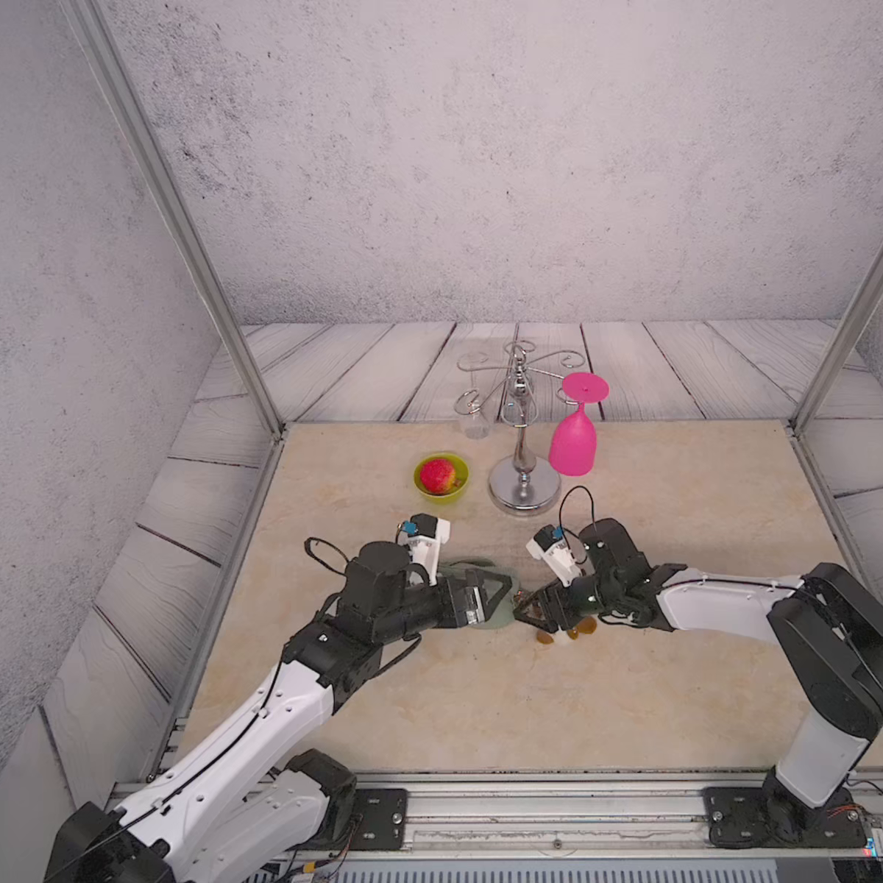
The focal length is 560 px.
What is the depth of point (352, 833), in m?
0.730
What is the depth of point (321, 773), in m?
0.657
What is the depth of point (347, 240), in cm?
95.7
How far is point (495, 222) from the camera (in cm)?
93.2
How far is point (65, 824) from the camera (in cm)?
40.5
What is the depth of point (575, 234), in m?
0.948
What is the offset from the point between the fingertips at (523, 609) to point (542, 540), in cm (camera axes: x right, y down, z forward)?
2.7, -11.6, -4.8
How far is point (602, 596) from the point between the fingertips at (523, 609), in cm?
15.4
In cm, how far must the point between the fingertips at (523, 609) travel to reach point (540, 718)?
16.0
